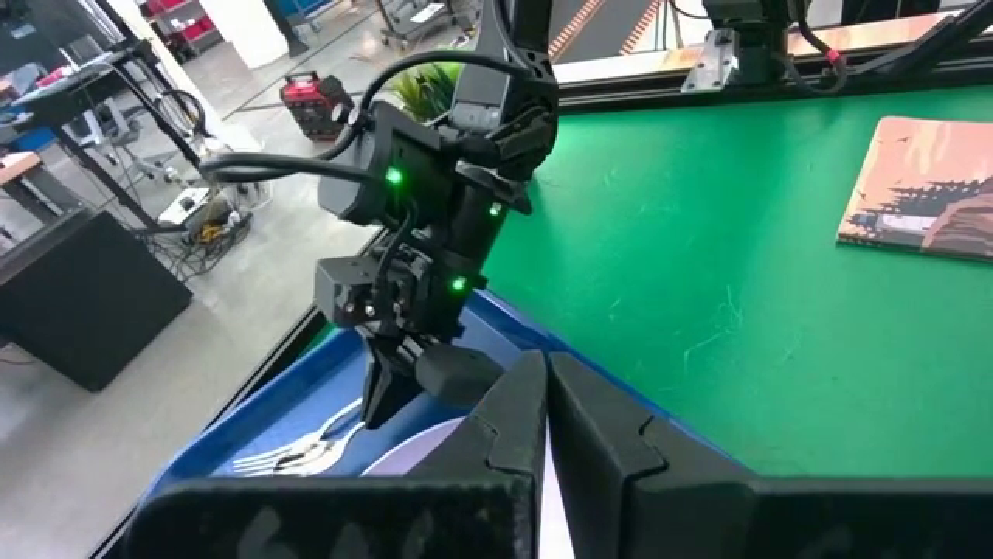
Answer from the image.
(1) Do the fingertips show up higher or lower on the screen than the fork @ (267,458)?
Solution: Higher.
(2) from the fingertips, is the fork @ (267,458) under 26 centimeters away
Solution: Nope.
